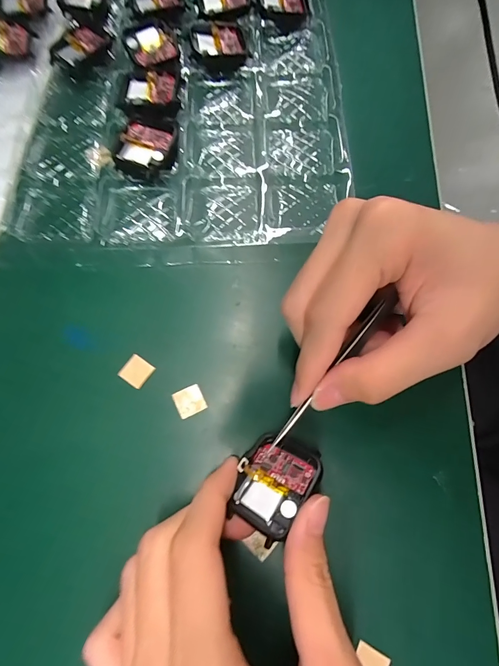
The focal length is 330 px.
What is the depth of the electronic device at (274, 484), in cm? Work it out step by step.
Edges: (299, 441), (246, 523)
True size ≈ 4.8 cm
Size in the image = sqrt((299 - 246)^2 + (523 - 441)^2) = 98 px
Depth = focal length * true size / size in the image = 330 * 4.8 / 98 = 16.2 cm
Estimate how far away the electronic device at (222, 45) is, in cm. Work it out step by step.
Edges: (191, 48), (246, 48)
True size ≈ 4.4 cm
Size in the image = 246 - 191 = 55 px
Depth = focal length * true size / size in the image = 330 * 4.4 / 55 = 26.4 cm
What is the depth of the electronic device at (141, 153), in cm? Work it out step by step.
Edges: (111, 152), (177, 152)
True size ≈ 4.6 cm
Size in the image = 177 - 111 = 66 px
Depth = focal length * true size / size in the image = 330 * 4.6 / 66 = 23.0 cm
